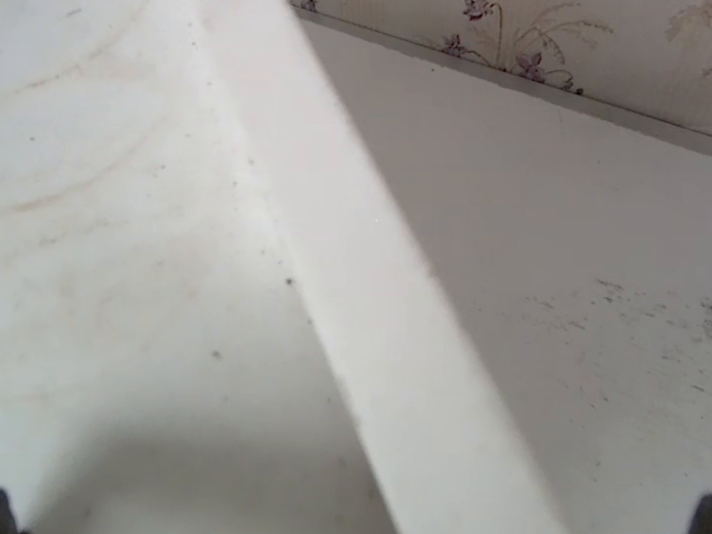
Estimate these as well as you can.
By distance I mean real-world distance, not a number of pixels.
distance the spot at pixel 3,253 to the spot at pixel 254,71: 6.2 cm
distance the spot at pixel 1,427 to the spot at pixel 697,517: 10.7 cm
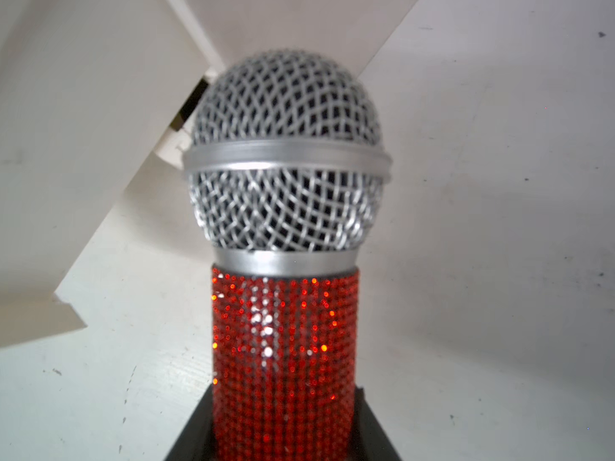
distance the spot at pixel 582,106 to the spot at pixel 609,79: 2.0 cm
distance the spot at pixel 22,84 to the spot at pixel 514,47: 24.9 cm
